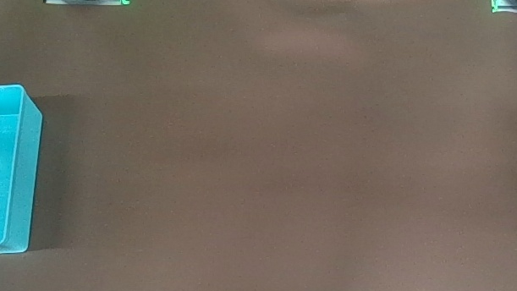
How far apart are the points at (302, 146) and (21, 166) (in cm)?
54.7
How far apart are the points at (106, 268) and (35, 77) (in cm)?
46.2
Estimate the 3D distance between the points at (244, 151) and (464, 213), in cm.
46.0
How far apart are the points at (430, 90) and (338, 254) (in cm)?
40.9
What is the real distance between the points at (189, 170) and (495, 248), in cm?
62.4
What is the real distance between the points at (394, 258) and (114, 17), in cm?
81.1
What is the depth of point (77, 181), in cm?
111.4
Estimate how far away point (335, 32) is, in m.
1.21
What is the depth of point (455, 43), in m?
1.22
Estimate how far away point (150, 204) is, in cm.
110.0
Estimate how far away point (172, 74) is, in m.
1.19
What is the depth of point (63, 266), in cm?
105.5
